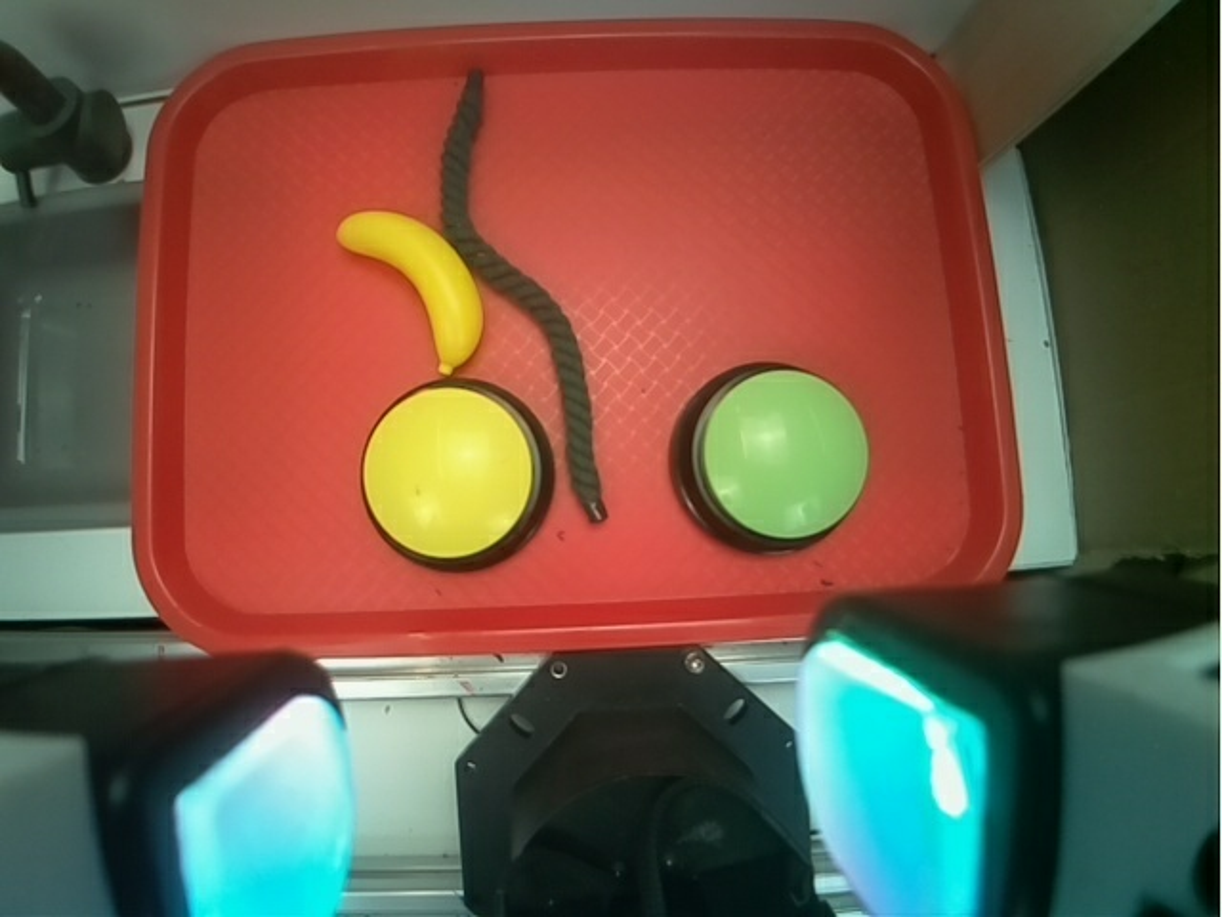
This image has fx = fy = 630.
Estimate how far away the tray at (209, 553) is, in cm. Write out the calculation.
Physical size ~ 42.7 cm
Edge pixels: (137, 343), (998, 332)
Size in pixels = sqrt((998 - 137)**2 + (343 - 332)**2) = 861 px
Distance from the camera = focal length * physical size / size in pixels = 630 * 42.7 / 861 = 31.2 cm
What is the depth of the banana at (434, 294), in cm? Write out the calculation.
Physical size ~ 8.7 cm
Edge pixels: (368, 210), (477, 348)
Size in pixels = sqrt((477 - 368)**2 + (348 - 210)**2) = 176 px
Distance from the camera = focal length * physical size / size in pixels = 630 * 8.7 / 176 = 31.1 cm
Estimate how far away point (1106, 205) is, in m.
0.286
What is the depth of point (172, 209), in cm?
30.6
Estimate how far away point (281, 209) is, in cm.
31.4
